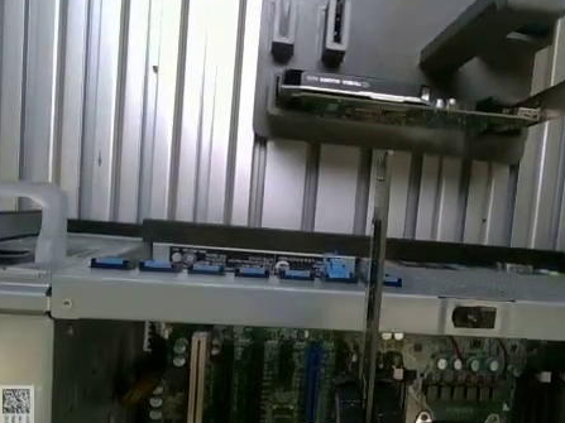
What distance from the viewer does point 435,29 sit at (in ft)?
1.189

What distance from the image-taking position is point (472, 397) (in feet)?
1.160

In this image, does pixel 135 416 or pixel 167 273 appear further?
pixel 135 416

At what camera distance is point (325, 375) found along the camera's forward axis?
356 mm

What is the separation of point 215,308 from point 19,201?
227 millimetres

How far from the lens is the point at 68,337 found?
0.218 meters

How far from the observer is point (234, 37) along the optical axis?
36.9 centimetres

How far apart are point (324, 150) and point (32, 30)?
21.5cm

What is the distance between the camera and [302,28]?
35.7 centimetres

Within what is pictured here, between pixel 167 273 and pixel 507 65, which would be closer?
pixel 167 273

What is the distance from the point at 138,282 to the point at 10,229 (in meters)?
0.151

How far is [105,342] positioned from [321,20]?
0.252 m

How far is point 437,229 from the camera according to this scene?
1.239 ft

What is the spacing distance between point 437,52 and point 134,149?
22.0 cm

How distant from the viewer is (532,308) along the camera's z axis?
20.8 centimetres

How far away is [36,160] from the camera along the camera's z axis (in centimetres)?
36.2

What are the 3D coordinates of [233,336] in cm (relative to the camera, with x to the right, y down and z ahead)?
(-3.5, 8.9, 35.2)

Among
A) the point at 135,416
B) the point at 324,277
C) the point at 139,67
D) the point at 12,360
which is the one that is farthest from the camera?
the point at 139,67

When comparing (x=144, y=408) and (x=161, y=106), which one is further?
(x=161, y=106)

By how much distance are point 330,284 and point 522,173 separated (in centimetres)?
23.9

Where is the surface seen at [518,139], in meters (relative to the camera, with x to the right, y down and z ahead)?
(0.182, -0.056, 0.373)

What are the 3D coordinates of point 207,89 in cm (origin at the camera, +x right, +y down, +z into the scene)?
(-5.3, -8.7, 37.0)

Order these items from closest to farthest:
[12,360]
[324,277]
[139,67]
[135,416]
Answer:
[12,360] → [324,277] → [135,416] → [139,67]
